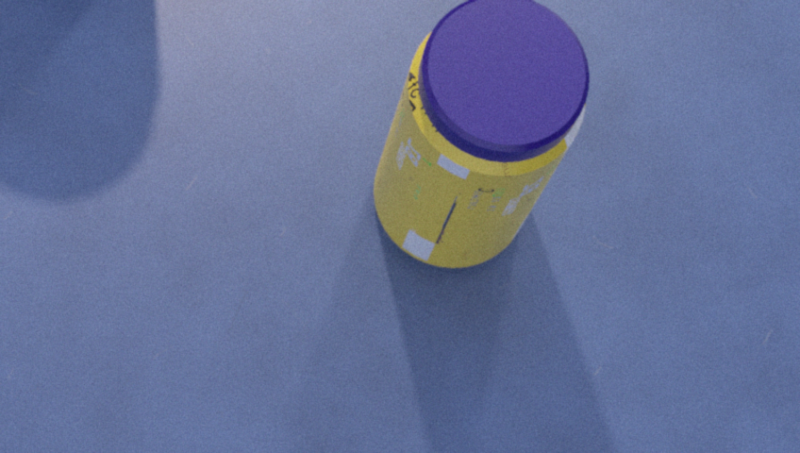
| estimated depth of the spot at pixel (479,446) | 76cm |
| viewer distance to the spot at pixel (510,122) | 65cm |
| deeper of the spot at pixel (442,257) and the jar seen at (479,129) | the spot at pixel (442,257) |
